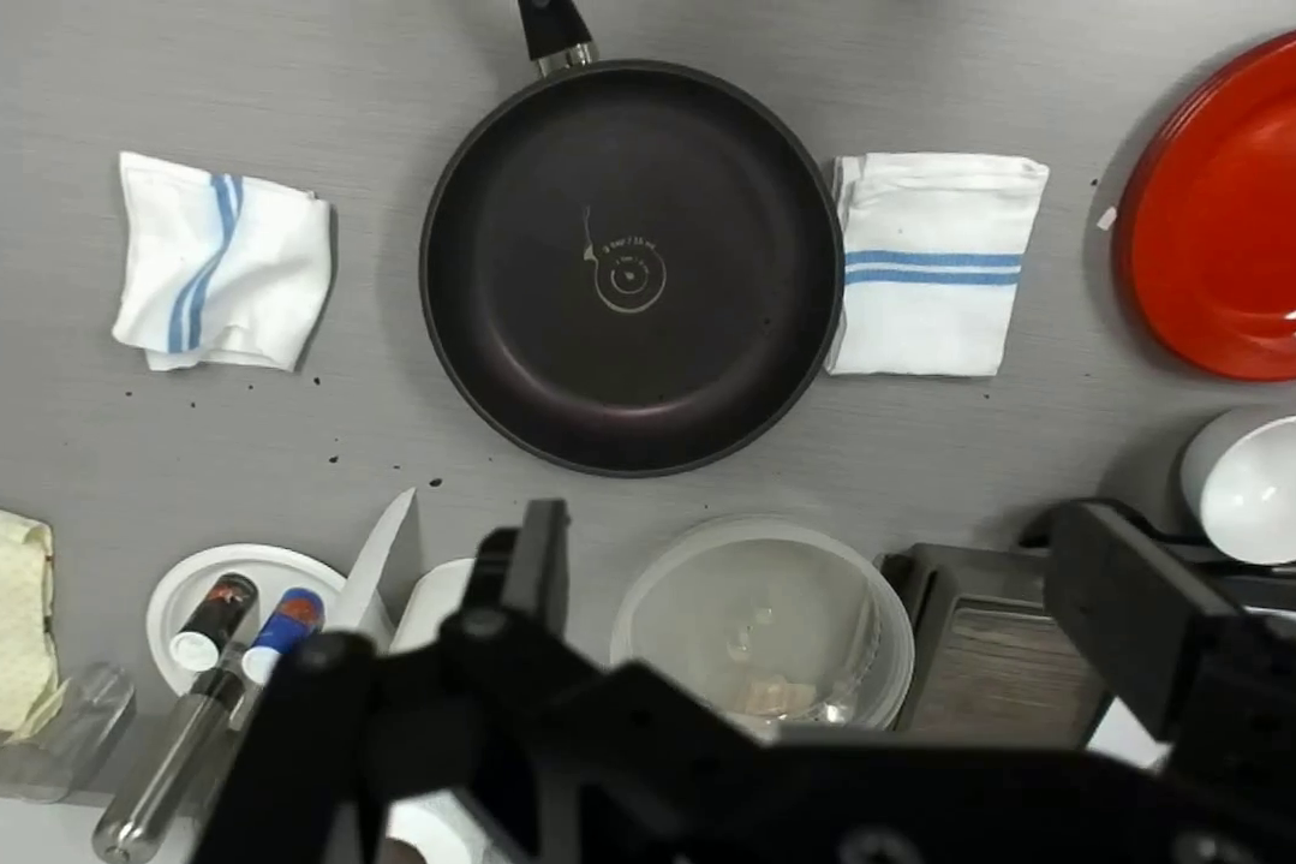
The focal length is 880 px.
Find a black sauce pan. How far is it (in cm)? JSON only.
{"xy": [631, 361], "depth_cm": 70.1}
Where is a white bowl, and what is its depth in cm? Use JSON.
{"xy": [1288, 487], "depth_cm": 69.0}
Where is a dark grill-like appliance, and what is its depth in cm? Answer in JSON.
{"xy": [987, 566], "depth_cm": 70.9}
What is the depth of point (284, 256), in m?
0.664
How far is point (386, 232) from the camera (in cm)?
68.9
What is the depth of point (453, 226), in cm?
64.3
